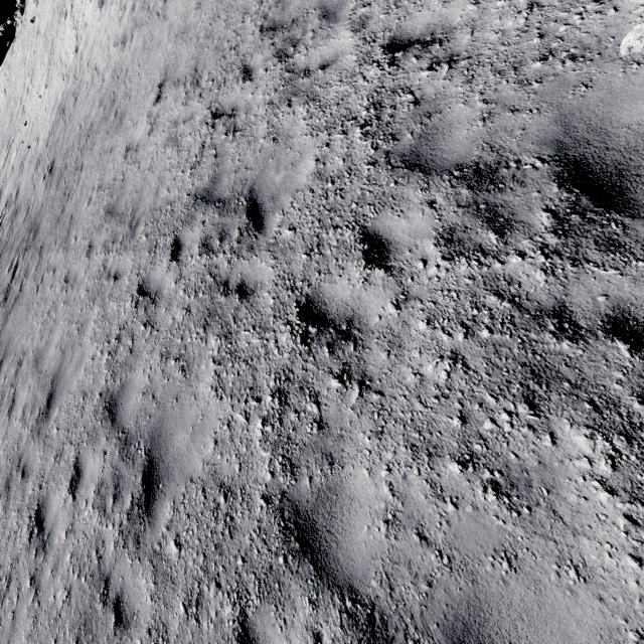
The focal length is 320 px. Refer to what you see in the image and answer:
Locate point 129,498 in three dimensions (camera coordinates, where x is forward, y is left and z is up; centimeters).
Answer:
(435, 260, -239)

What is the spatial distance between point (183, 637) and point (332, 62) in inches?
311

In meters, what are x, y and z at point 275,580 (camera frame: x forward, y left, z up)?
(2.96, 0.43, -2.37)

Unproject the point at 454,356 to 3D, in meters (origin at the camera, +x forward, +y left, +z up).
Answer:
(2.81, -1.16, -0.30)

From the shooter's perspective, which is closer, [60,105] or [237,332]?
[237,332]

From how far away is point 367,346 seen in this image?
129 inches

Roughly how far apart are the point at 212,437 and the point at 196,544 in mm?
1115

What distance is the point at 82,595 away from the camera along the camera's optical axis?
13.7 feet

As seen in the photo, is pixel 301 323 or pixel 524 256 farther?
pixel 301 323

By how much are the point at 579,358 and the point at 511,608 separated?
174 centimetres

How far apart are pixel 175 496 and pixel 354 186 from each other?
448 centimetres

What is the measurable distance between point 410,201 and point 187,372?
3.74m

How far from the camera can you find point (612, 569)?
6.33ft

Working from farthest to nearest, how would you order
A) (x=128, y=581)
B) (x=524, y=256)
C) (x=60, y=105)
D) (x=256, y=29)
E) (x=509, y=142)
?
(x=60, y=105) → (x=256, y=29) → (x=128, y=581) → (x=509, y=142) → (x=524, y=256)

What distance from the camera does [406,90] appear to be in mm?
4270

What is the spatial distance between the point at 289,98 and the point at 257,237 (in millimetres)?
2839

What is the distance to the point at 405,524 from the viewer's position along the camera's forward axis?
2570mm

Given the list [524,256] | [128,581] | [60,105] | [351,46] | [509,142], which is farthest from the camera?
[60,105]

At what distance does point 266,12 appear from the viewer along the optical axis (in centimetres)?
721

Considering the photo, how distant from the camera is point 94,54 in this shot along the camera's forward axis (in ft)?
50.4

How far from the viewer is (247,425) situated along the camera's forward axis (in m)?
3.75

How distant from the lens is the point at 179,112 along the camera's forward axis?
812cm

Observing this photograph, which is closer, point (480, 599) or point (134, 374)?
point (480, 599)
